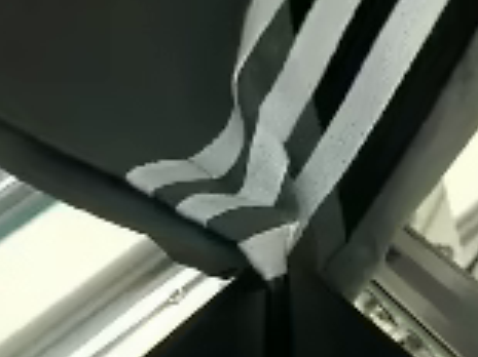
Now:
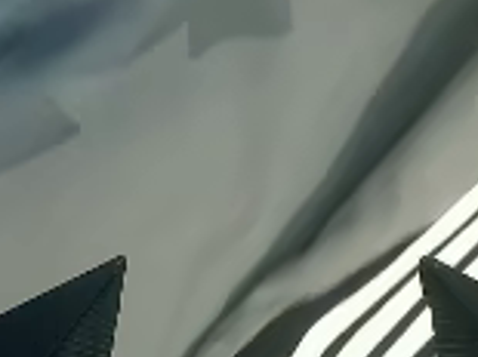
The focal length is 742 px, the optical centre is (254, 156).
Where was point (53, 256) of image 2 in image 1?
out of view
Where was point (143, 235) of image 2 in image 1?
out of view
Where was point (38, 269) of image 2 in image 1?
out of view
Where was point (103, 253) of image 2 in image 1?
out of view
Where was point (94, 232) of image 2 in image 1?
out of view
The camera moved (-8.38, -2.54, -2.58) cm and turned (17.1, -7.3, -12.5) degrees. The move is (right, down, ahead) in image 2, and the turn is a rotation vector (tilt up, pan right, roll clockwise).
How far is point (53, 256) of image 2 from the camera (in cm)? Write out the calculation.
Same point in image 1: out of view, so can't triangulate
Depth ≈ 24.2 cm
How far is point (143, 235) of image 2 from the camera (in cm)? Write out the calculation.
Same point in image 1: out of view, so can't triangulate
Depth ≈ 25.0 cm
